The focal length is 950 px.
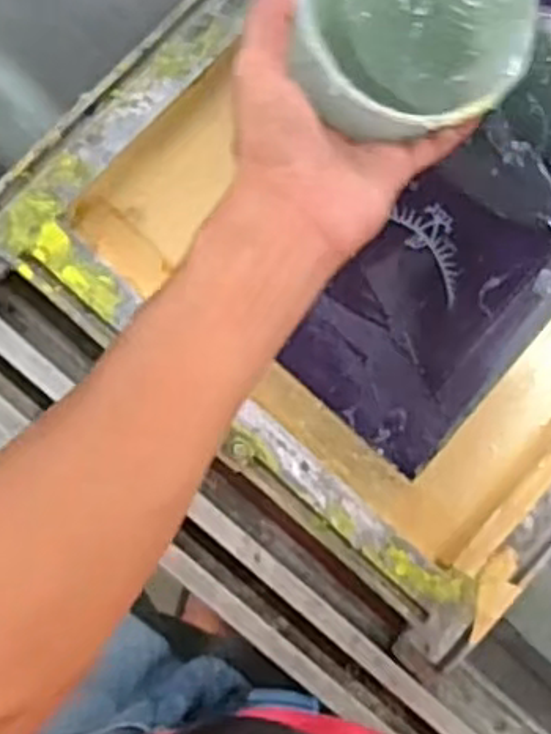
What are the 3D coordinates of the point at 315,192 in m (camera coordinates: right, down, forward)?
(0.019, -0.078, 0.429)

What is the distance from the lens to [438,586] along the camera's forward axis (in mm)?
621

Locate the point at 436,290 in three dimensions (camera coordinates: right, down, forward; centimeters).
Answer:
(11.0, -5.2, 63.4)

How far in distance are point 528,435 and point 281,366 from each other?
17.6 cm

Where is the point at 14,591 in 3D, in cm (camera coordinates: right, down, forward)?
(-9.5, 8.3, 36.9)

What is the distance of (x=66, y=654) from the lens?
1.254 feet

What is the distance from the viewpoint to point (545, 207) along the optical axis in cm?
63.8

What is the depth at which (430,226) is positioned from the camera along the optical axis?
631 millimetres

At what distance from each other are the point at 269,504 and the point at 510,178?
27.1cm

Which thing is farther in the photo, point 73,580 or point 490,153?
point 490,153

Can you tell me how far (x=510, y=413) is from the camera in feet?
2.110

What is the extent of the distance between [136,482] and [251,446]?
210mm

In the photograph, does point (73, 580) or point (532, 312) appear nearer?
point (73, 580)

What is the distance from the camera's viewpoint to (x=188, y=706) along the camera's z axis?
24.47 inches

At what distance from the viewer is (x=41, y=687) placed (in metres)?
0.375

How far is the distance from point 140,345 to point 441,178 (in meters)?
0.301

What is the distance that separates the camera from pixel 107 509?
391mm

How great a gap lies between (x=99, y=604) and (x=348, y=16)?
29.6 centimetres

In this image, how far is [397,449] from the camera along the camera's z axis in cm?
63.5

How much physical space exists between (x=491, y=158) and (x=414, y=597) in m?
0.296
